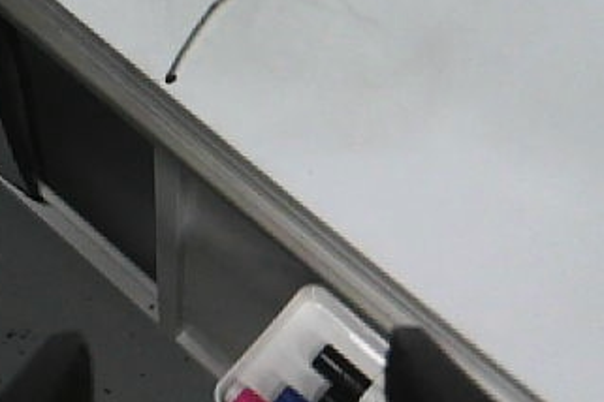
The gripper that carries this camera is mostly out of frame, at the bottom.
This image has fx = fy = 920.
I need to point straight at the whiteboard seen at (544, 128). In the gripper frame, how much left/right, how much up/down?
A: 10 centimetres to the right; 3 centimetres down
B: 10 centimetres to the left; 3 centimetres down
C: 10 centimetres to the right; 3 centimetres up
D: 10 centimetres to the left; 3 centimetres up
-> A
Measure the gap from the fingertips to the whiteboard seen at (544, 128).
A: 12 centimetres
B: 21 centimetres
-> B
